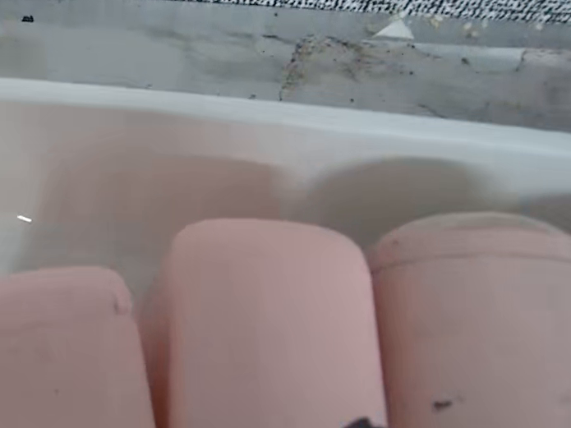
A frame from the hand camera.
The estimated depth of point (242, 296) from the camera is 0.15 m.
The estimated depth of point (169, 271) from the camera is 0.15 m.
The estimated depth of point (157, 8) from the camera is 0.27 m.
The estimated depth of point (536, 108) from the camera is 0.31 m.
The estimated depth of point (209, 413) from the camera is 0.14 m.
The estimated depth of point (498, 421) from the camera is 0.16 m.
